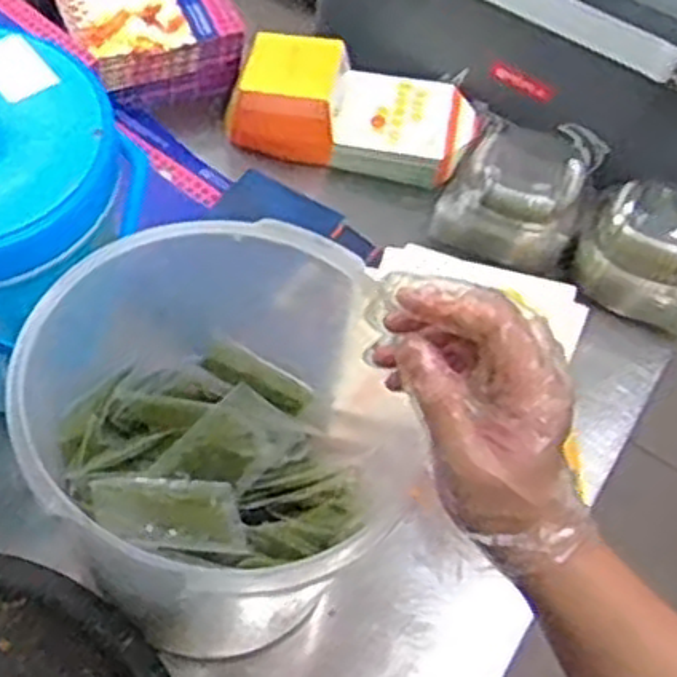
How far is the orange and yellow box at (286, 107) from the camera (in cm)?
100.0
